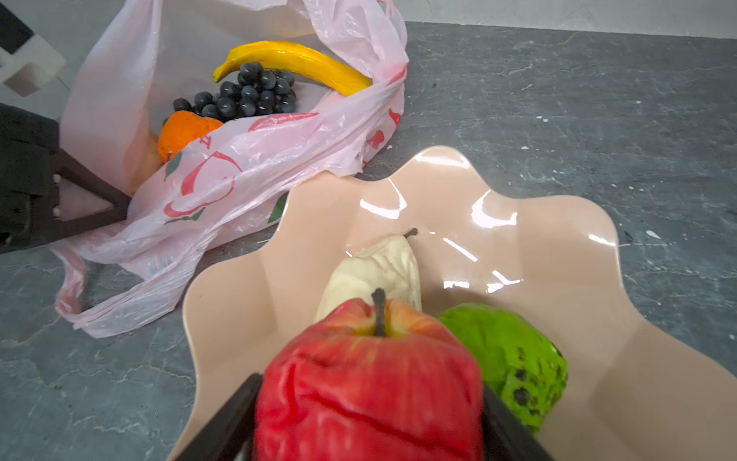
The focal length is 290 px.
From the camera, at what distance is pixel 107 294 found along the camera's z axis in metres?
0.246

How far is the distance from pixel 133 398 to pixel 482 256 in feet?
0.837

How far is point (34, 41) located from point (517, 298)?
34.8cm

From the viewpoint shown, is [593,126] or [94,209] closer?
[94,209]

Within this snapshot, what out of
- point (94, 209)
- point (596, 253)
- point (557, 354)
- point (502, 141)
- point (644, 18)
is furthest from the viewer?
point (644, 18)

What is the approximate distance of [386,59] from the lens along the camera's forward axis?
0.226 meters

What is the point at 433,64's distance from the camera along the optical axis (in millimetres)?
402

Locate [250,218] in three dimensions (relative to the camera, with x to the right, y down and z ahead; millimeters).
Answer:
(-90, -9, 222)

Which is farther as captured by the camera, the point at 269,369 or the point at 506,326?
the point at 506,326

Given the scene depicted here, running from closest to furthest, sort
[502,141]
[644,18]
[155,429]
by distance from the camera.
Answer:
[155,429] < [502,141] < [644,18]

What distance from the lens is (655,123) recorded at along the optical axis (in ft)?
0.994

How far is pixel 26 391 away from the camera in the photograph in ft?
0.688

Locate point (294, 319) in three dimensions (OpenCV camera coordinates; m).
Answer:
(-0.050, 0.055, 0.198)

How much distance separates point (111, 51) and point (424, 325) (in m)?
0.313

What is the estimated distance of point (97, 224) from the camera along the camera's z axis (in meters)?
0.213

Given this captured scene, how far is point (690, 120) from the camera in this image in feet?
0.991

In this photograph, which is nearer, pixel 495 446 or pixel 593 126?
pixel 495 446

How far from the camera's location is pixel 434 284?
215mm

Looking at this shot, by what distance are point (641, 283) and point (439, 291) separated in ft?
0.487

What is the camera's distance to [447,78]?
14.95 inches

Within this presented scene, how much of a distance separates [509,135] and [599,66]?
0.182 m

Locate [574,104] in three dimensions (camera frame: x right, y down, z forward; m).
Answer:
(0.234, -0.135, 0.331)

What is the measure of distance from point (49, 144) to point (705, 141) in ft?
1.757
